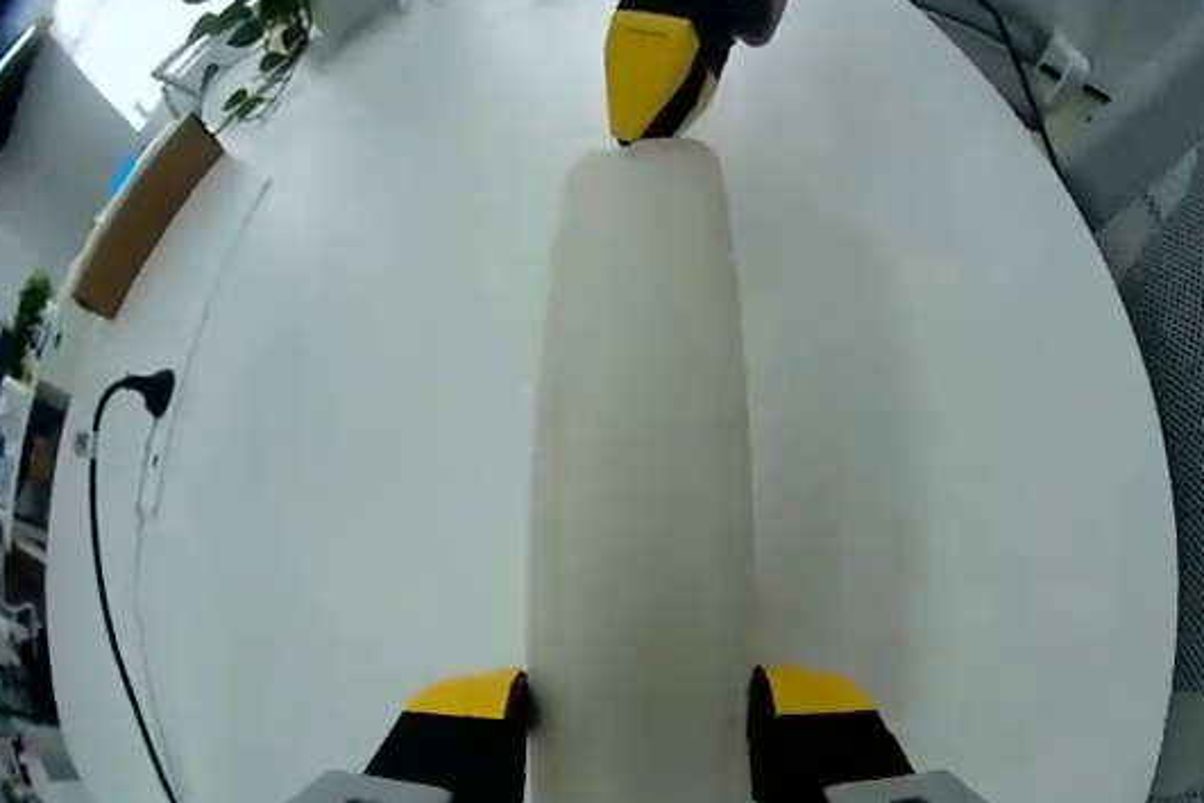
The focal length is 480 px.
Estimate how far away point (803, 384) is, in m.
0.150
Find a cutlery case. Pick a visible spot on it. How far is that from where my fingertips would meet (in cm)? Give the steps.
Where the fingertips would meet: at (647, 637), depth ≈ 12.4 cm
Cutlery case: at (640, 516), depth ≈ 10.3 cm
Ahead = object depth − fingertip depth = 10.3 − 12.4 = -2.1 cm
Right of the fingertips ≈ -0.1 cm
Down from the fingertips ≈ -3.7 cm
Distance = √(ahead² + right² + down²) = √((-2.1)² + (-0.1)² + (-3.7)²) = 4.3 cm
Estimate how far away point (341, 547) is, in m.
0.156
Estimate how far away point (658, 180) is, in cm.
12.6
